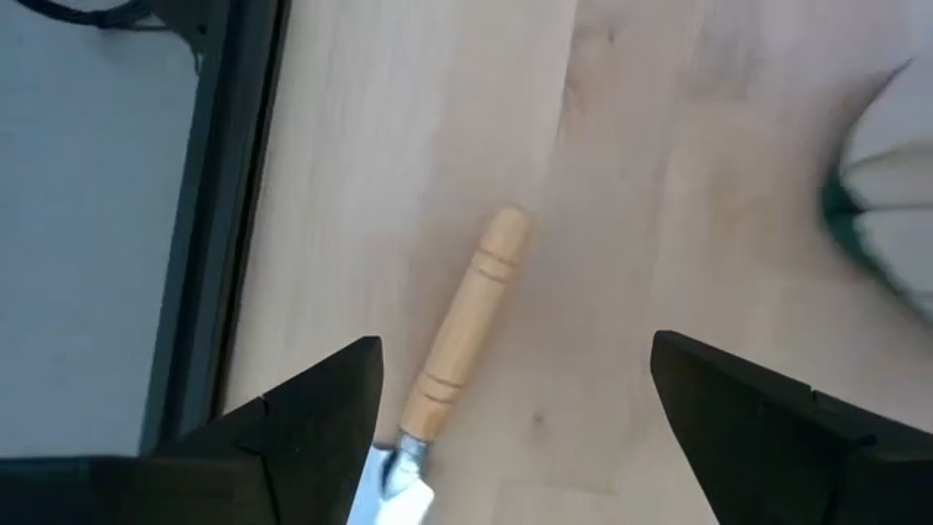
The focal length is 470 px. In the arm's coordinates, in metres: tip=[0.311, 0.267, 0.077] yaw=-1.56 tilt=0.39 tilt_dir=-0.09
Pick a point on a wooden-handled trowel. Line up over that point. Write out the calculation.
Wooden-handled trowel: pixel (457, 343)
Spot straight below the gripper: (492, 328)
Gap right in the picture ≈ -0.013 m
Gap up in the picture ≈ -0.005 m
Picture right, in the arm's axes = (cos(yaw), sin(yaw)) = (cos(-1.56), sin(-1.56)) = (0.011, -1.000)
Picture up, in the arm's axes = (-sin(yaw), cos(yaw)) = (1.000, 0.011)
Move = gap right · picture right + gap up · picture up = -0.013 · (0.011, -1.000) + (-0.005) · (1.000, 0.011) = (-0.005, 0.013) m
Goal = tip + move = (0.311, 0.267) + (-0.005, 0.013) = (0.306, 0.280) m
Distance to move = √((-0.005)² + 0.013²) = 0.014 m
Lined up to begin with (within 0.02 m)? 0.014 < 0.02, so yes
